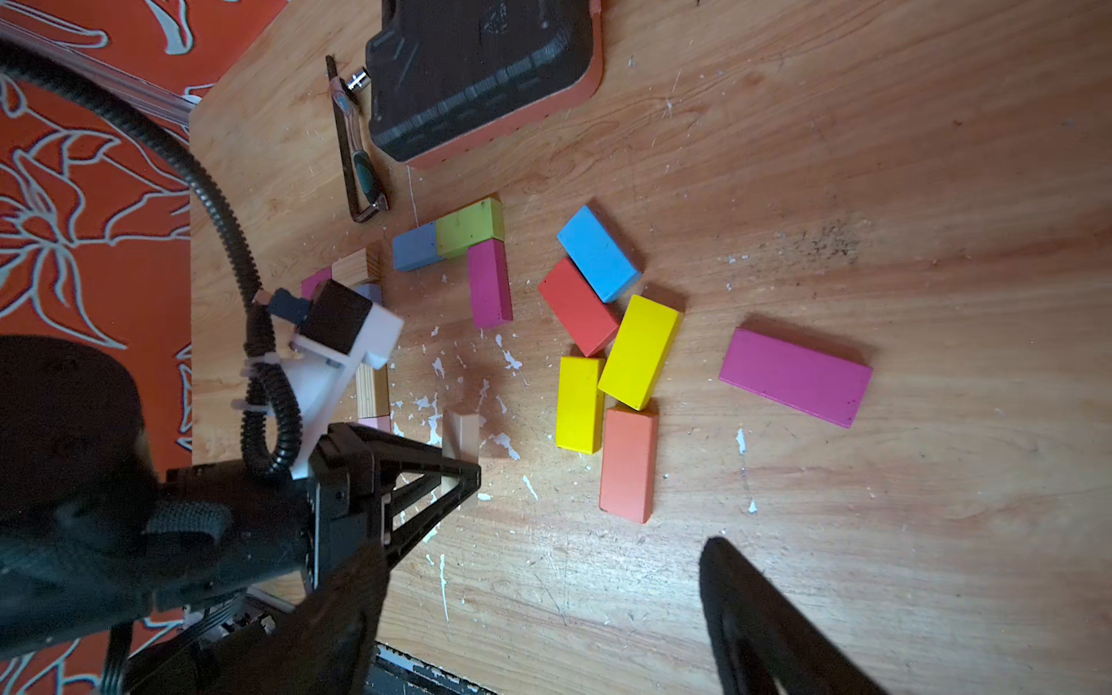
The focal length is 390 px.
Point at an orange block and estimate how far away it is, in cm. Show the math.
Pixel: (629, 460)
Endpoints: (625, 518), (633, 410)
Size in pixels = √((633 − 625)² + (518 − 410)²) = 108 px
Physical size ≈ 6.2 cm
Depth = focal length × physical size ÷ size in pixels = 390 × 6.2 ÷ 108 = 22.4 cm
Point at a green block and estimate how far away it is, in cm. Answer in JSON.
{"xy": [469, 227], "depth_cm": 31.3}
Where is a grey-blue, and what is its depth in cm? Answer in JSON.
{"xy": [414, 245], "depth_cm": 34.7}
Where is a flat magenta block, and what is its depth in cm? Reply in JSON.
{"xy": [794, 376], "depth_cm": 19.5}
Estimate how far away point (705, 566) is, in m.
0.094
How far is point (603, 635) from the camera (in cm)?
25.9
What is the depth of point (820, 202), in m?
0.204
